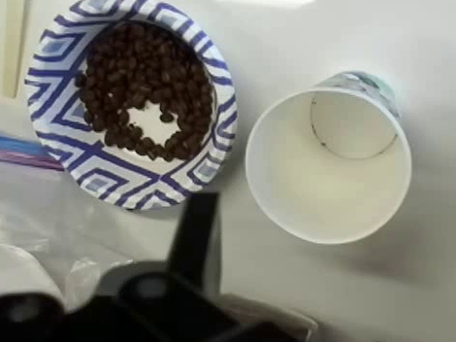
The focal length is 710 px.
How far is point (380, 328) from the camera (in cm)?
52.6
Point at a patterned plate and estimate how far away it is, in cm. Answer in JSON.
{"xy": [130, 181], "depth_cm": 51.5}
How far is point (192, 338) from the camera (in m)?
0.10
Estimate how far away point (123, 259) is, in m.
0.55
